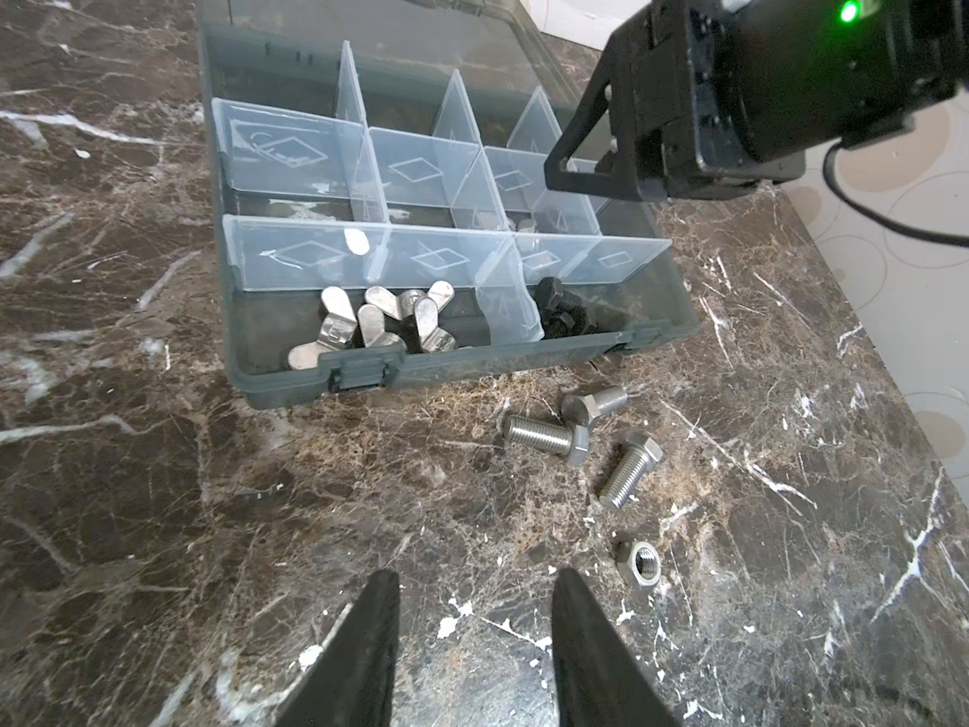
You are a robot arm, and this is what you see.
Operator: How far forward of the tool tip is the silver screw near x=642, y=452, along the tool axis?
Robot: ~15.2cm
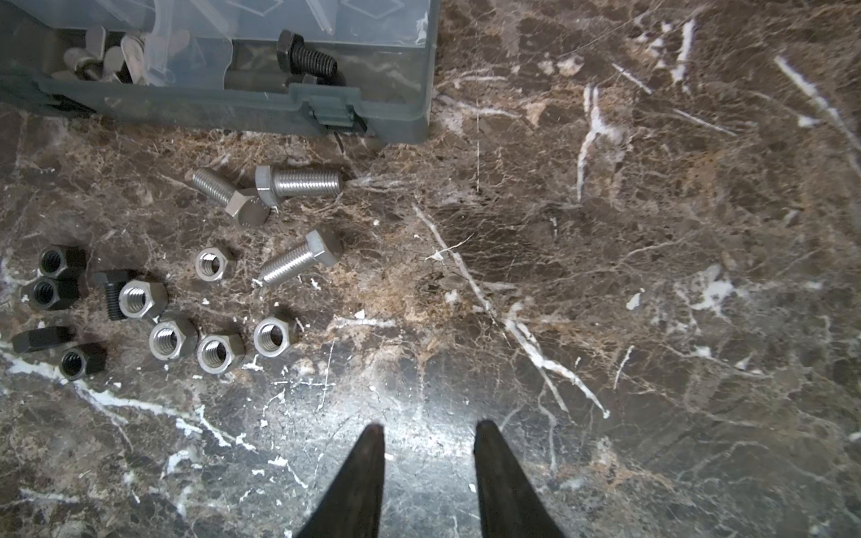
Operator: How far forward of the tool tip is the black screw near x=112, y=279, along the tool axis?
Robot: ~11.2cm
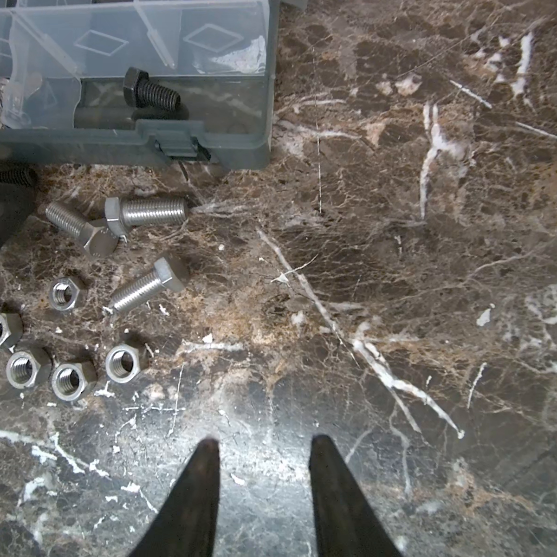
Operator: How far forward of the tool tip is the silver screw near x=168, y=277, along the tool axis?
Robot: ~10.9cm
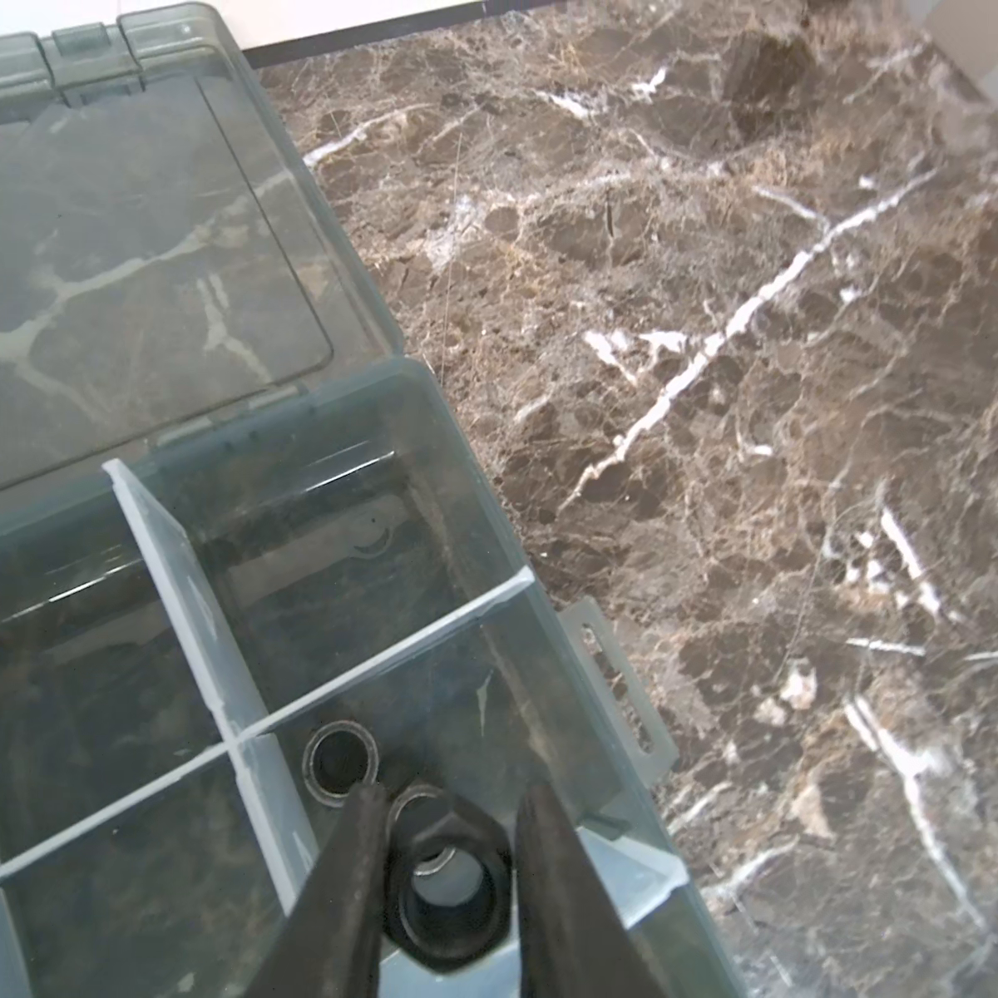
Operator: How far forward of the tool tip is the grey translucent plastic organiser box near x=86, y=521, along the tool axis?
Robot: ~6.3cm
